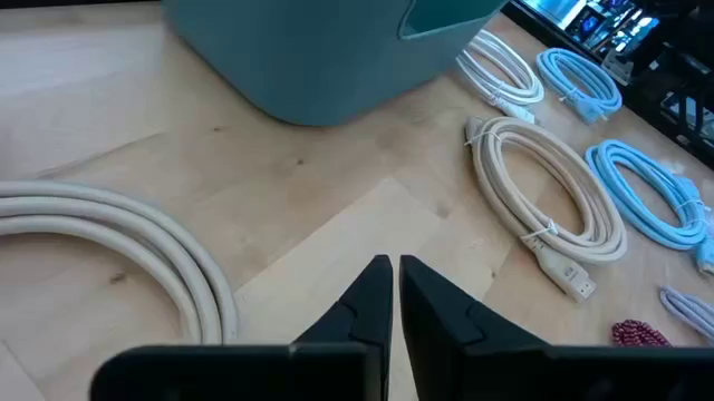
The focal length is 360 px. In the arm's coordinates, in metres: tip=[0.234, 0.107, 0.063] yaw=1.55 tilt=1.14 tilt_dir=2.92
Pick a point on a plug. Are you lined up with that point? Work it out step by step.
Plug: pixel (561, 267)
Where the gripper would land, going straight down: (319, 347)
Gap right in the image ≈ 0.171 m
Gap up in the image ≈ 0.079 m
Image right, in the arm's axes = (cos(yaw), sin(yaw)) = (cos(1.55), sin(1.55)) = (0.021, 1.000)
Image up, in the arm's axes = (-sin(yaw), cos(yaw)) = (-1.000, 0.021)
Move = gap right × image right + gap up × image up = 0.171 × (0.021, 1.000) + 0.079 × (-1.000, 0.021) = (-0.075, 0.173) m
Goal = tip + move = (0.234, 0.107) + (-0.075, 0.173) = (0.159, 0.280) m
Distance to move = √((-0.075)² + 0.173²) = 0.189 m
Lined up (within 0.02 m)? 0.189 ≥ 0.02, so no
